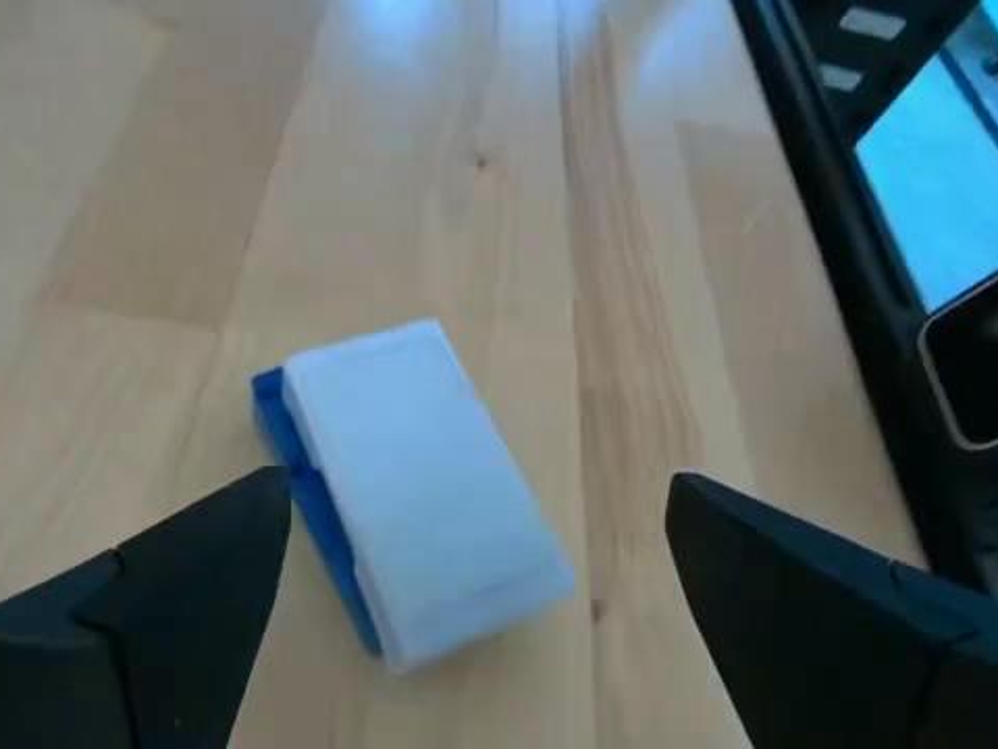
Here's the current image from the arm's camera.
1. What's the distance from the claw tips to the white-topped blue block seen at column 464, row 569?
15 mm
